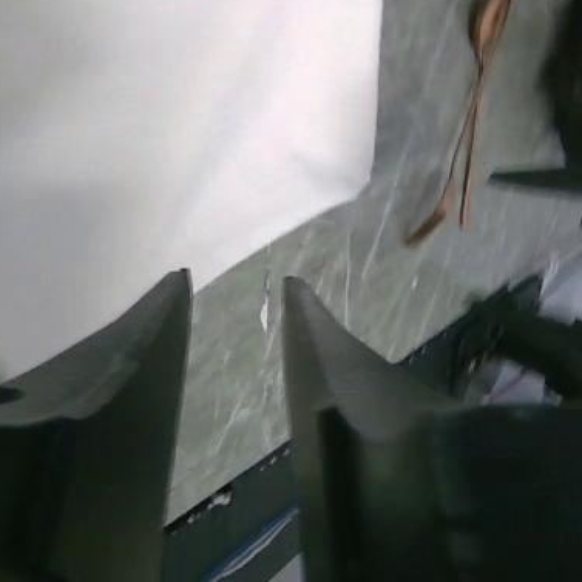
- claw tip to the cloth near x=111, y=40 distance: 5 inches
